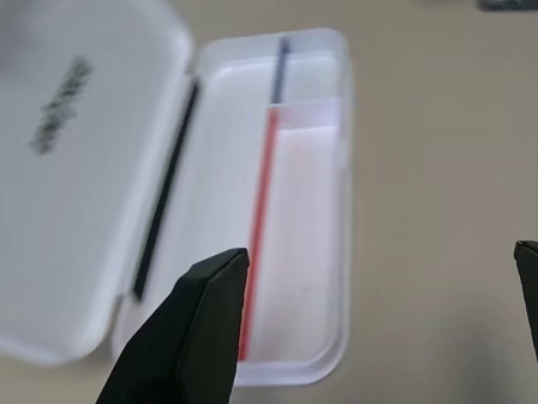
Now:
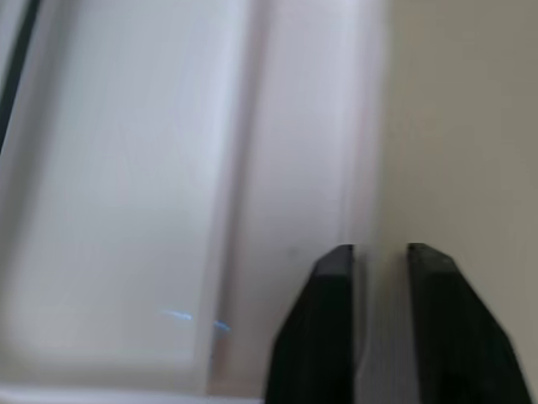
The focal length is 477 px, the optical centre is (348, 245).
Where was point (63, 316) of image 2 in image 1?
hidden
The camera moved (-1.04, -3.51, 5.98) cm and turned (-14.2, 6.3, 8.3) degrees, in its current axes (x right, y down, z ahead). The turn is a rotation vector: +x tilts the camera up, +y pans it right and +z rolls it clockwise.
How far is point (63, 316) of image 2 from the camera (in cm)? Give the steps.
Match in image 1: hidden, so can't triangulate
Estimated depth ≈ 11.5 cm
